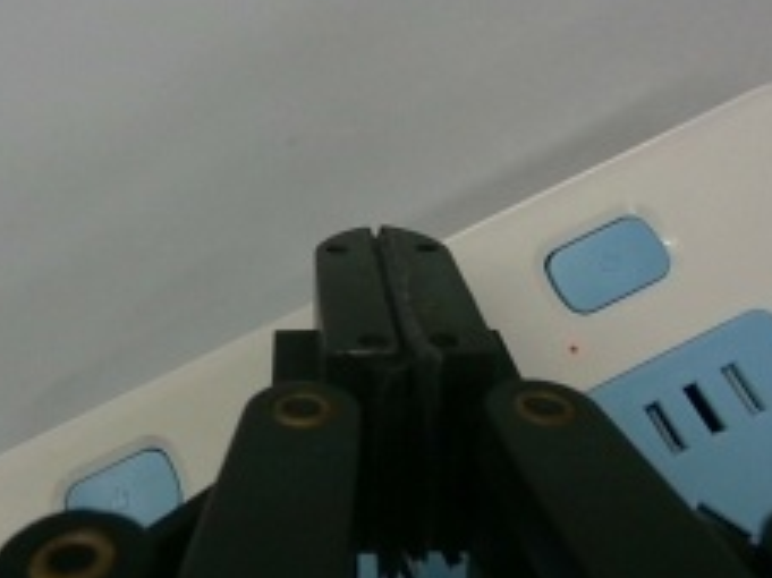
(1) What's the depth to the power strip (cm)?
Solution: 11.3 cm
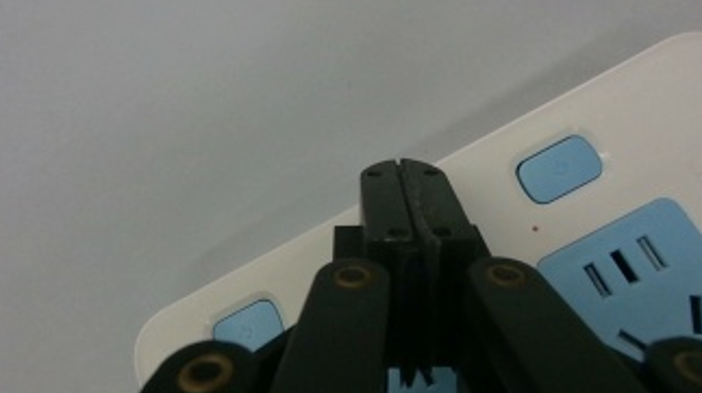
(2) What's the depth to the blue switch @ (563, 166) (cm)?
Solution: 11.0 cm
